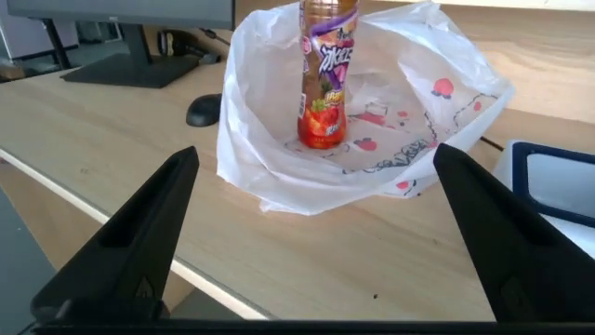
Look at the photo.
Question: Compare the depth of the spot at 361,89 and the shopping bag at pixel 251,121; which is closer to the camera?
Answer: The shopping bag at pixel 251,121 is in front.

